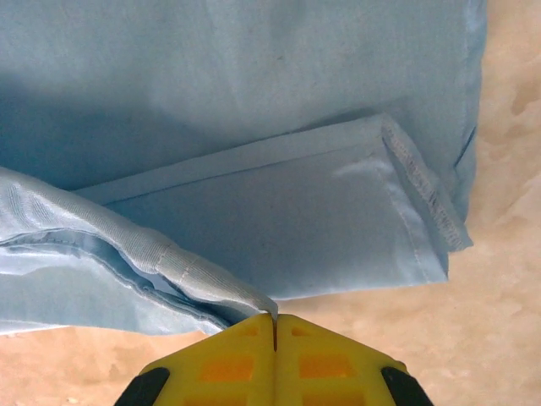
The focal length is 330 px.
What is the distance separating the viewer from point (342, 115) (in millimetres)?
156

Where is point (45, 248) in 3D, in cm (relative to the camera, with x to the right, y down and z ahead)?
(-11.5, 2.1, 16.8)

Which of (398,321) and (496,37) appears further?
(398,321)

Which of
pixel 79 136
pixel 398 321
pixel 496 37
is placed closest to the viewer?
pixel 496 37

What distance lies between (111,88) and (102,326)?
0.433ft

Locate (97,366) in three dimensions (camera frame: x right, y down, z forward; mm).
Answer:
(-126, 116, 239)

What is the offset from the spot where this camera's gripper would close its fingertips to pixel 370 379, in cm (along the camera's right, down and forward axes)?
(1.7, -0.4, -3.4)

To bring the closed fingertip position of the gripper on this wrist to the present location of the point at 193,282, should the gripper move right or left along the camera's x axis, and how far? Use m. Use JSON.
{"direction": "left", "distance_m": 0.030}

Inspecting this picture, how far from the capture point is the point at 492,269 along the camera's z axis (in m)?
0.18

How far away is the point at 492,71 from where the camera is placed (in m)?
0.14

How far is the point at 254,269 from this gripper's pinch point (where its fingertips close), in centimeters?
8.5

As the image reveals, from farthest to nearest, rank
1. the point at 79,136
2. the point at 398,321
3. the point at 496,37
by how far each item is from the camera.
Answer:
the point at 398,321
the point at 79,136
the point at 496,37

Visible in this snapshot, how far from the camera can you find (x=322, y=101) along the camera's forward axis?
0.504 feet

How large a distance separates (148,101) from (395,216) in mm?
134

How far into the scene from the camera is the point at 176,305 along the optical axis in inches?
6.35

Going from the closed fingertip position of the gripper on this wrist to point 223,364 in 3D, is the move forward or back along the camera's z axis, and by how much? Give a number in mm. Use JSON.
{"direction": "back", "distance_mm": 22}

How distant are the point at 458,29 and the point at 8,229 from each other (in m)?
0.22

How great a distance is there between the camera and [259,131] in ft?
0.53

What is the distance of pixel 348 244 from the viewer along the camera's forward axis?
0.17 m

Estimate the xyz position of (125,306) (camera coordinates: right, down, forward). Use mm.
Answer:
(-81, 56, 184)

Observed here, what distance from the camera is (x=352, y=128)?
0.516ft

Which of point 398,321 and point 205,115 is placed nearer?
point 205,115

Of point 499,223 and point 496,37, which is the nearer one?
point 496,37

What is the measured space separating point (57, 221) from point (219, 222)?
0.07 m

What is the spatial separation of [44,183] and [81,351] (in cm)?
14.9

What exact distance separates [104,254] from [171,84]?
0.292ft

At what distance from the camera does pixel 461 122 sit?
153 millimetres
